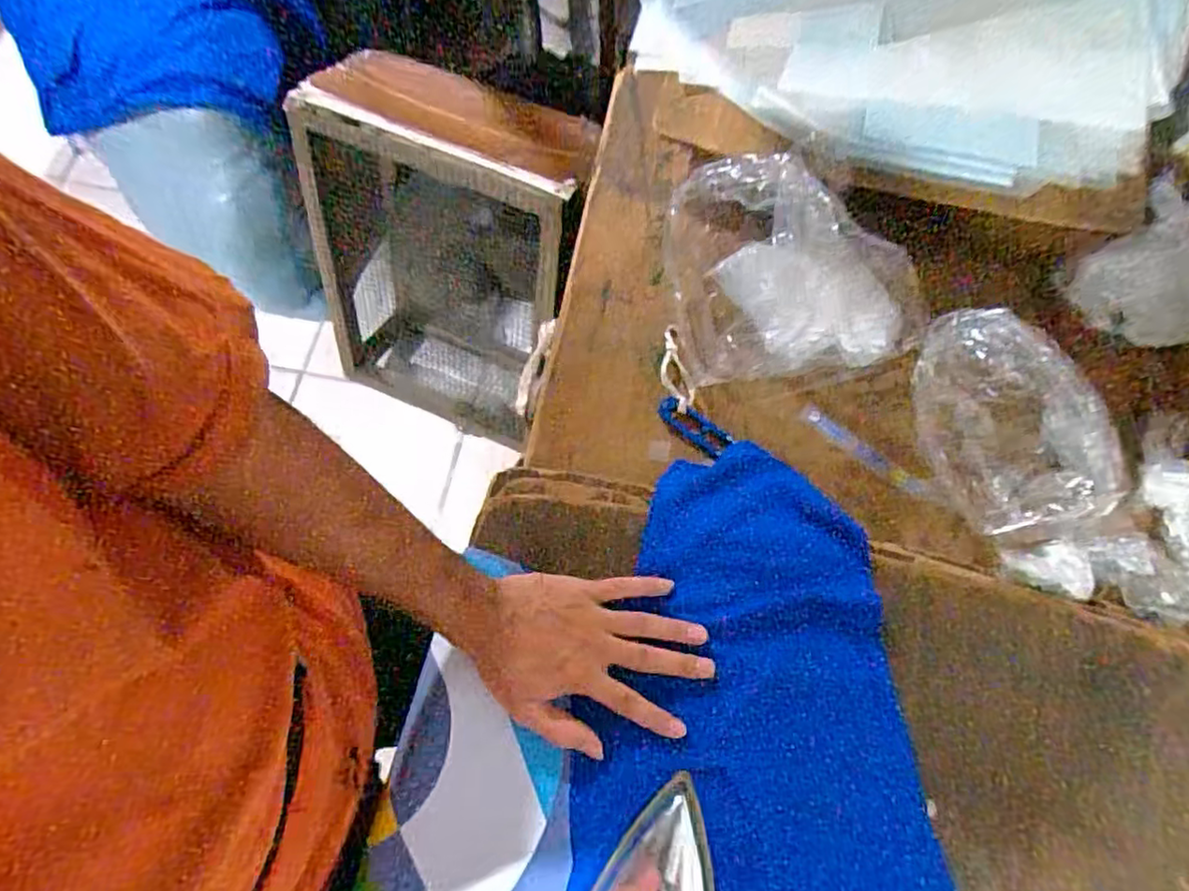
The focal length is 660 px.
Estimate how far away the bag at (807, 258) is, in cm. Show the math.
Opposite edges: (664, 268), (915, 270)
Physical size: about 22.7 cm
Size in the image = sqrt((915 - 664)^2 + (270 - 268)^2) = 251 px
Distance from the camera = focal length * physical size / size in the image = 660 * 22.7 / 251 = 59.7 cm
